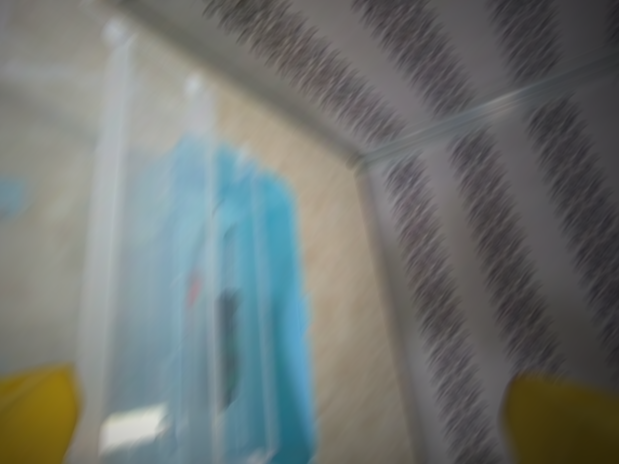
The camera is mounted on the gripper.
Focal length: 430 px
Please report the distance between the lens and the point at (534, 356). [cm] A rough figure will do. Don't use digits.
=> Seventy centimetres.
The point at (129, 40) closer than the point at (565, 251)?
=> Yes.
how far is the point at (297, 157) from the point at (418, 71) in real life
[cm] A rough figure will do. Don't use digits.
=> Twenty-three centimetres.
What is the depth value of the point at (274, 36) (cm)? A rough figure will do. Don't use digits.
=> Fifty-four centimetres.
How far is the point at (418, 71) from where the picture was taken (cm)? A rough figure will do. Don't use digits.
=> Sixty-seven centimetres.
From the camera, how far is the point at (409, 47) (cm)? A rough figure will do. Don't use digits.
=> Sixty-one centimetres.
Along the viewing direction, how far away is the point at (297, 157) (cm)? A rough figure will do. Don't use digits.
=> Sixty-four centimetres.
